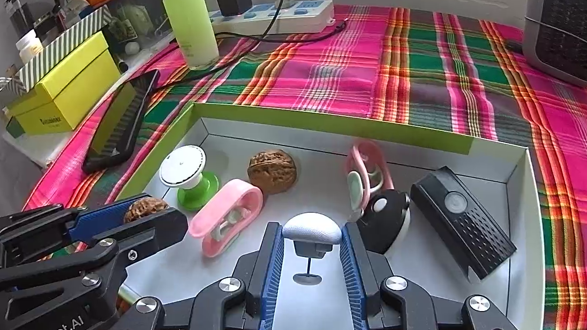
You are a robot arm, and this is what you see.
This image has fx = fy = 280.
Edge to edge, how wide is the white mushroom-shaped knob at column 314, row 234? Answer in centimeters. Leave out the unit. 2.0
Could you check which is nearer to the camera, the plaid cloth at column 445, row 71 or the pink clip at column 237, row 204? pink clip
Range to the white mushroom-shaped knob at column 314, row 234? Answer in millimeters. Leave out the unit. 109
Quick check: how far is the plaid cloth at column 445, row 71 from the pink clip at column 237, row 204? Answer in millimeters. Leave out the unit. 226
